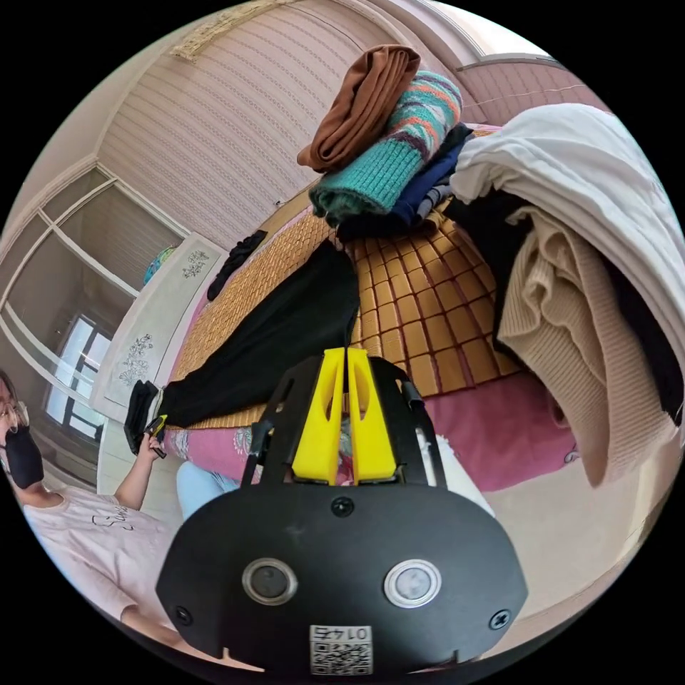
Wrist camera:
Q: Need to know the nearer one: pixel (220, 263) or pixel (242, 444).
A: Pixel (242, 444)
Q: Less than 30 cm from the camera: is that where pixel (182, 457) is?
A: No
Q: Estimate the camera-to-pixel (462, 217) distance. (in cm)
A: Approximately 16.1 cm
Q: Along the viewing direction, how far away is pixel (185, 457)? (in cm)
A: Approximately 51.2 cm
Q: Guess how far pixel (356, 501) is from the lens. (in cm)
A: Approximately 4.5 cm
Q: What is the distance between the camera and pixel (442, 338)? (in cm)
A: Approximately 18.5 cm
